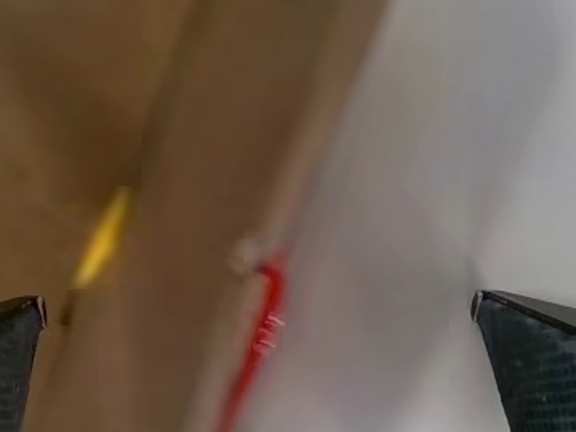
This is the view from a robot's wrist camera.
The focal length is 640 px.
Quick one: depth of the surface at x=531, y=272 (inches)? 4.0 inches
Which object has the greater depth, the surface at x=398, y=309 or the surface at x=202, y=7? The surface at x=202, y=7
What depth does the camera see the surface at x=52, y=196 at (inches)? 5.1 inches
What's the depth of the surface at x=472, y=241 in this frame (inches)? 4.1 inches
